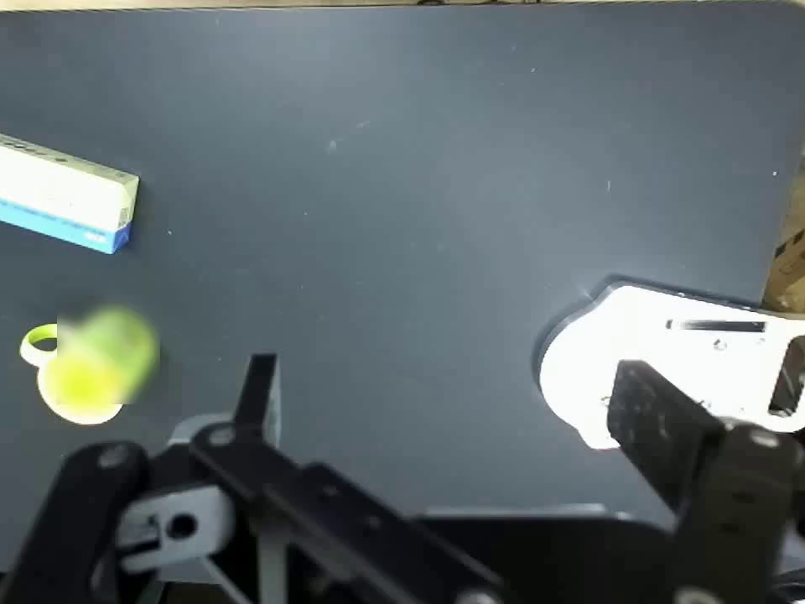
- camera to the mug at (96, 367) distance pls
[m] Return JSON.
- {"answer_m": 0.600}
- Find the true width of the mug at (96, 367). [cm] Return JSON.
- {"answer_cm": 13.0}
